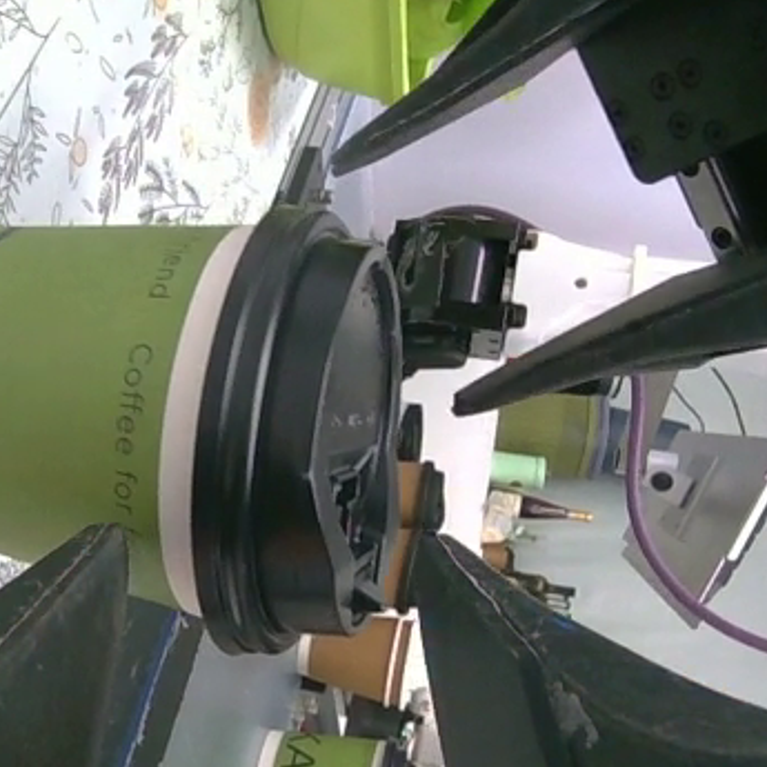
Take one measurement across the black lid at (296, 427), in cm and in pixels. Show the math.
Physical size ≈ 8.1 cm
Edges: (291, 643), (302, 209)
Size in the image = √((302 − 291)² + (643 − 209)²) = 434 px
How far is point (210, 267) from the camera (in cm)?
15.2
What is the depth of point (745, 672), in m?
2.624
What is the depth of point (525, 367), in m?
0.187
